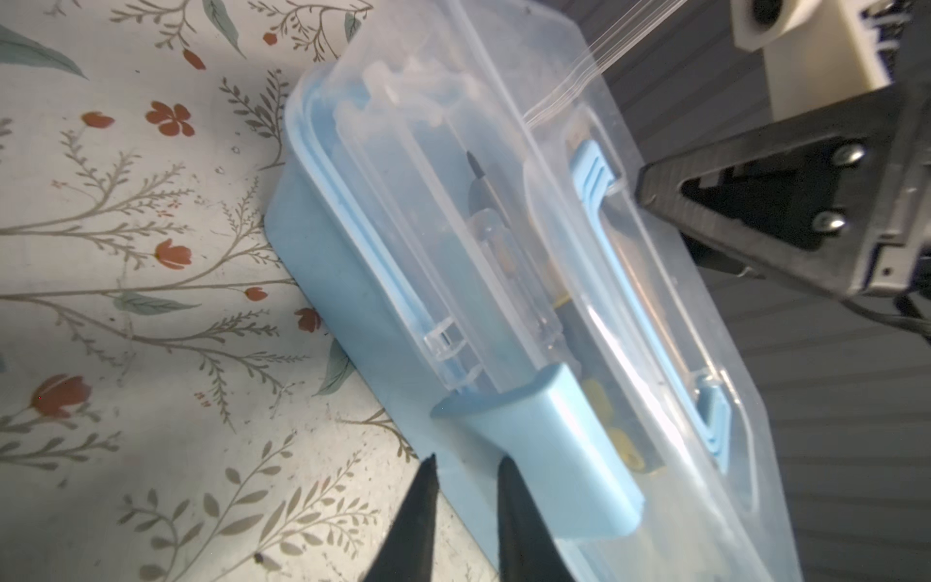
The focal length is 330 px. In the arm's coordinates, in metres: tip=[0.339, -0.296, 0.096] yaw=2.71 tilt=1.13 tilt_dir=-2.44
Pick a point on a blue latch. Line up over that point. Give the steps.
Blue latch: pixel (549, 443)
Where the gripper would land: (343, 481)
Error right in the image ≈ 0.003 m
Error up in the image ≈ 0.008 m
Image right, in the arm's axes = (cos(yaw), sin(yaw)) = (cos(2.71), sin(2.71)) = (-0.908, 0.418)
Image up, in the arm's axes = (-sin(yaw), cos(yaw)) = (-0.418, -0.908)
Move = error right × image right + error up × image up = 0.003 × (-0.908, 0.418) + 0.008 × (-0.418, -0.908) = (-0.006, -0.006) m
New position = tip + move = (0.339, -0.296) + (-0.006, -0.006) = (0.333, -0.302) m
Length of the move = √((-0.006)² + (-0.006)²) = 0.008 m
Lined up to begin with (within 0.02 m)? 0.008 < 0.02, so yes
